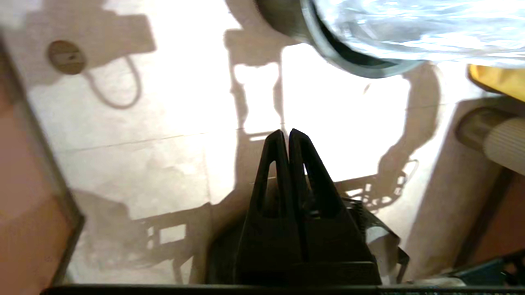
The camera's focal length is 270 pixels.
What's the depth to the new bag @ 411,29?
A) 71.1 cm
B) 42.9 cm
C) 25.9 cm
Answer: C) 25.9 cm
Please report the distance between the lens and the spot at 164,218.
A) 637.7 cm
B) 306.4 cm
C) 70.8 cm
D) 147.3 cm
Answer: C) 70.8 cm
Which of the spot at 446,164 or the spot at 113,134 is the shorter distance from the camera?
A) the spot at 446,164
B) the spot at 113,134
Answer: B) the spot at 113,134
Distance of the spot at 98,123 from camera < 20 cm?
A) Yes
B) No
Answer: B) No
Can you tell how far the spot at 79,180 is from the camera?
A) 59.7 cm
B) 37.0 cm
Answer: A) 59.7 cm
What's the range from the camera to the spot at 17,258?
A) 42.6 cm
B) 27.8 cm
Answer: A) 42.6 cm
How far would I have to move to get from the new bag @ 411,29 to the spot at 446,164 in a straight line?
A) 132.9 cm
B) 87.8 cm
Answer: B) 87.8 cm
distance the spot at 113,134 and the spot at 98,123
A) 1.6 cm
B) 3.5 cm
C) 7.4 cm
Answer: B) 3.5 cm
